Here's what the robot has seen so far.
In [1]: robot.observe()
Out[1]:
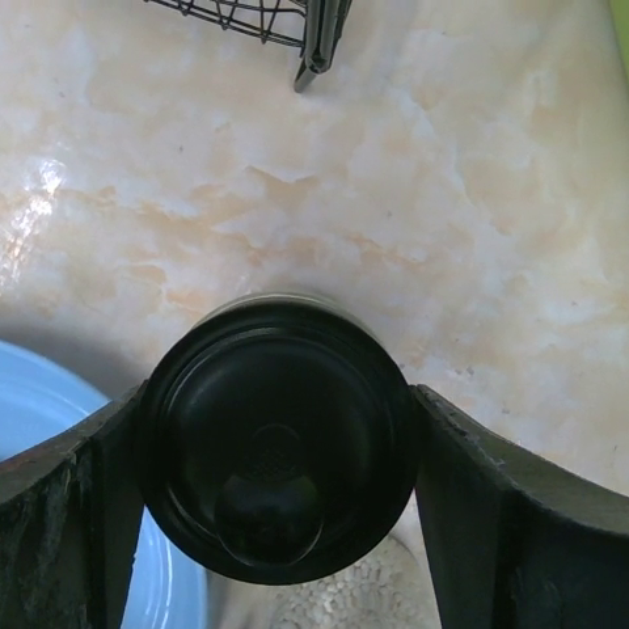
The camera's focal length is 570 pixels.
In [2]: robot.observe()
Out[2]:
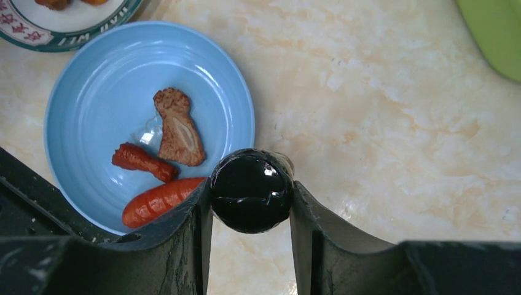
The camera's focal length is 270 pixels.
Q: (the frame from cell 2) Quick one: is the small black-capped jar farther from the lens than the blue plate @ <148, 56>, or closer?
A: Closer.
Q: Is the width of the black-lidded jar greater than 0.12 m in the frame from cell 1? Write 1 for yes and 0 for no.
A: 0
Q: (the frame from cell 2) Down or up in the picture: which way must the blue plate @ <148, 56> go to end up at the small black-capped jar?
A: Down.
